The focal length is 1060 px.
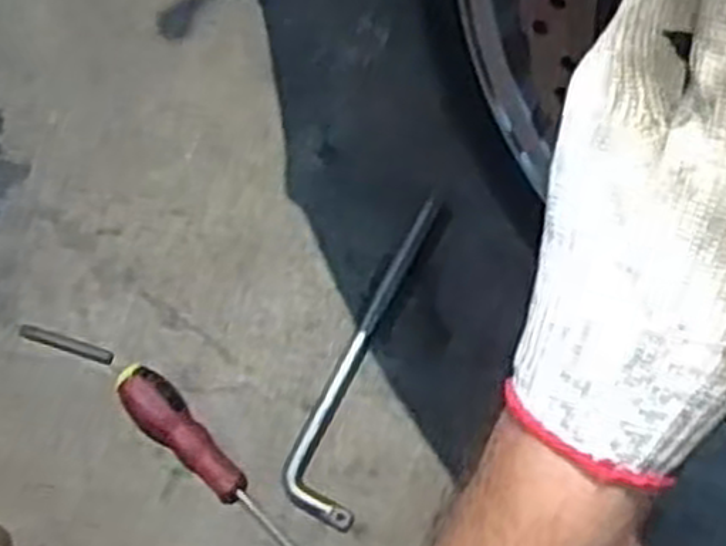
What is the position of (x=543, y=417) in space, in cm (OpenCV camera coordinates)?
(4.4, 3.4, 26.4)

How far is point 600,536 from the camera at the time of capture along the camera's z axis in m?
0.271

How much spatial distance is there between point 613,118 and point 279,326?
0.586 m

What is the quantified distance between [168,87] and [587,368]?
689 mm

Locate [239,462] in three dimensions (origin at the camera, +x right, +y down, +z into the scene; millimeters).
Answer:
(-89, 135, 799)

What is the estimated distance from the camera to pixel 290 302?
82.2cm

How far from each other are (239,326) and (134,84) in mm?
228

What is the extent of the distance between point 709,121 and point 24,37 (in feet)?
2.480

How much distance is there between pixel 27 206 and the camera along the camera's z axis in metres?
0.847

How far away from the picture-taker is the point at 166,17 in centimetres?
89.0

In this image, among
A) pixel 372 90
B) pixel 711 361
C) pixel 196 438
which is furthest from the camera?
pixel 372 90

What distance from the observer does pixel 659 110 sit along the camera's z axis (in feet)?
0.824

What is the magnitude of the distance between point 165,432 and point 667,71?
58.7 centimetres

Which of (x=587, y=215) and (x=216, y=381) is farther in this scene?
(x=216, y=381)

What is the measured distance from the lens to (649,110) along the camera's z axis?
25.1 cm

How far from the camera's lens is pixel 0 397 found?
31.99 inches

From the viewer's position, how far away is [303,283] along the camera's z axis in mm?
824

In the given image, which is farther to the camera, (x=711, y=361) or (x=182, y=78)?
(x=182, y=78)

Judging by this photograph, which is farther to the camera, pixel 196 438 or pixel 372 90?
pixel 372 90

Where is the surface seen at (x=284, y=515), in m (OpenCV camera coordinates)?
(-0.055, 0.170, 0.789)

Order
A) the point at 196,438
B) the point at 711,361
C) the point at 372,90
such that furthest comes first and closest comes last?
the point at 372,90 > the point at 196,438 > the point at 711,361

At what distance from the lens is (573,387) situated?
0.258m

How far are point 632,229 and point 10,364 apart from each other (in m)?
0.662
